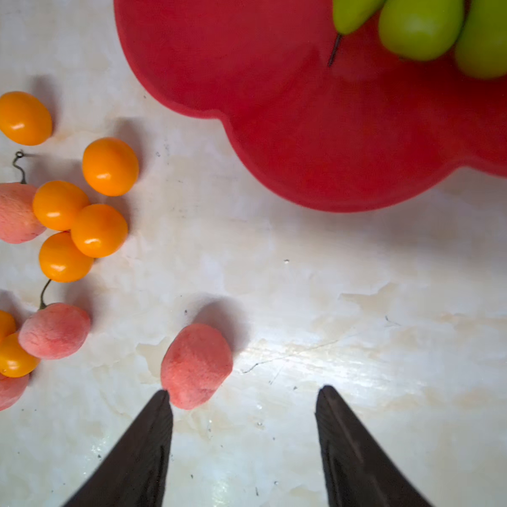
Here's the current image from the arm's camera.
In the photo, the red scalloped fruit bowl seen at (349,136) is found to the right of the gripper.
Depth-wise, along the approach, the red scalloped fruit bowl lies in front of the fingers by 6.6 cm.
